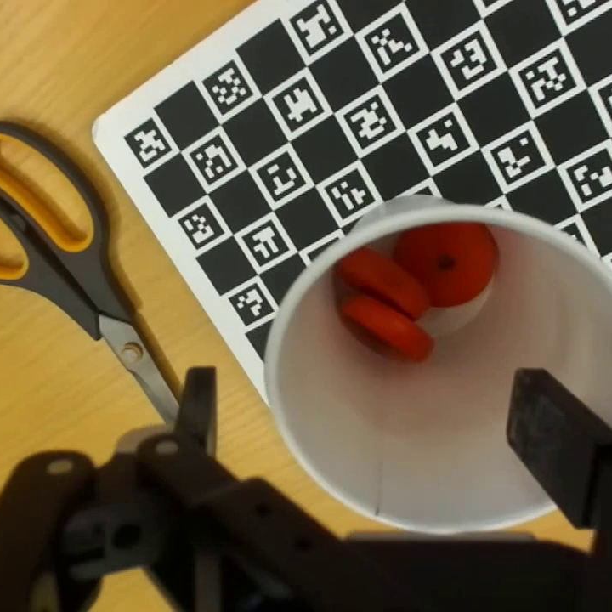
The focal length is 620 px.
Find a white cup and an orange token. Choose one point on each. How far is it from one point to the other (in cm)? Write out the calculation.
White cup: pixel (388, 423), depth ≈ 20.8 cm
Orange token: pixel (445, 252), depth ≈ 23.7 cm
Gap in the image plane ≈ 6.6 cm
Depth gap = 23.7 - 20.8 = 2.9 cm
Total distance = sqrt(gap in the image plane^2 + depth gap^2) = sqrt(6.6^2 + 2.9^2) = 7.2 cm
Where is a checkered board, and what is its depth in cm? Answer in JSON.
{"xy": [589, 113], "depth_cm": 22.3}
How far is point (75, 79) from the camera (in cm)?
25.7
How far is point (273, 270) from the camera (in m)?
0.264
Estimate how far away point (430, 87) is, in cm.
22.9
